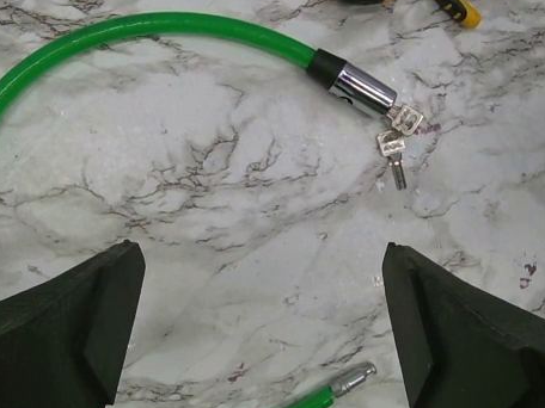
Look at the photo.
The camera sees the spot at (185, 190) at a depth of 28.9 centimeters.
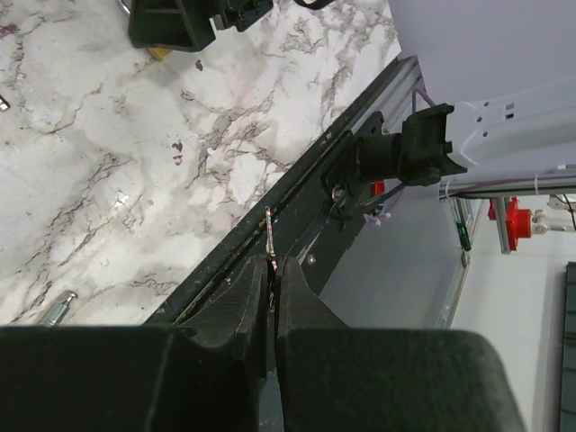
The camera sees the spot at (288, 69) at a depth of 40.7 centimeters.
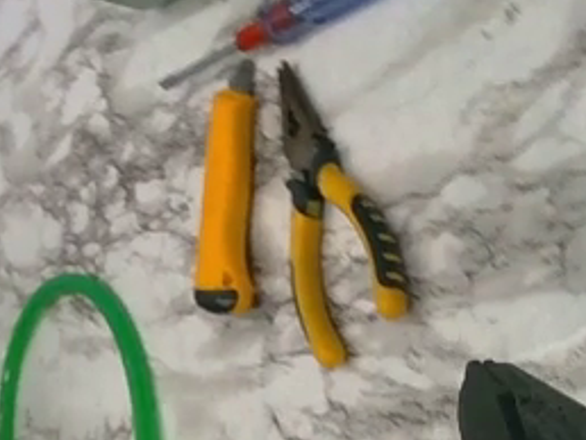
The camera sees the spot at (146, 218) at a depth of 55.2 centimeters.
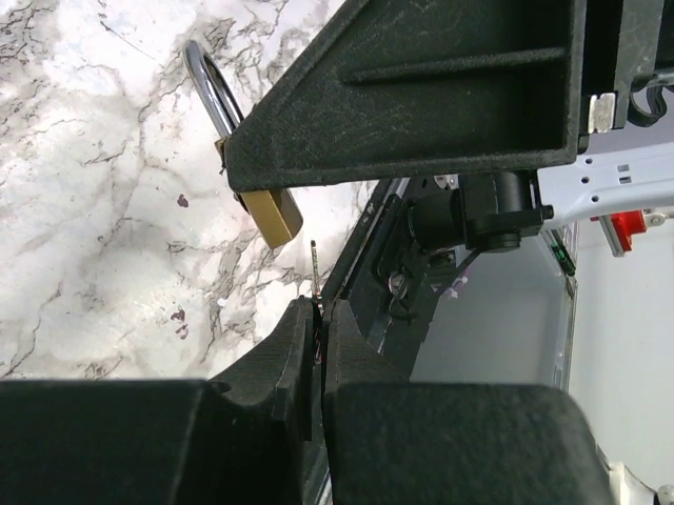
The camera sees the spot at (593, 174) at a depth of 36.1 centimeters.
